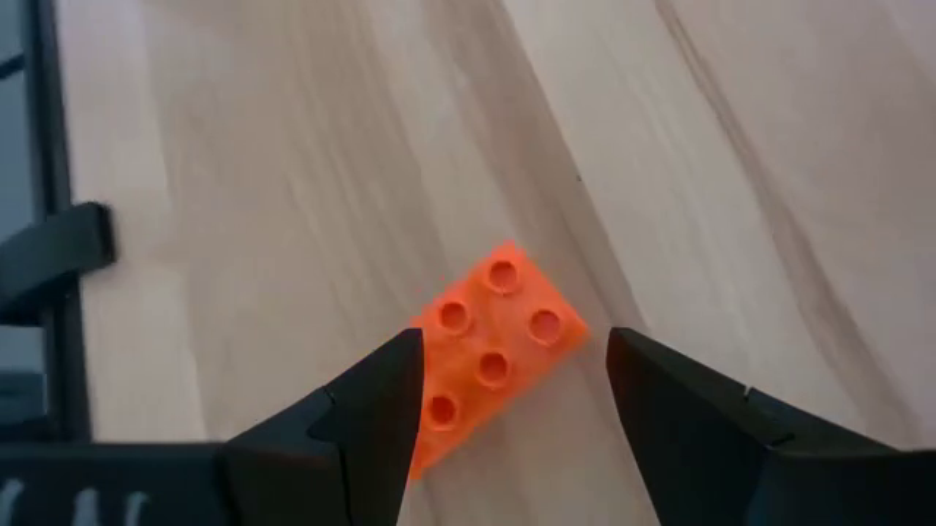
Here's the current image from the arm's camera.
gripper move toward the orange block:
Left by 3 mm / up by 3 mm / forward by 4 mm.
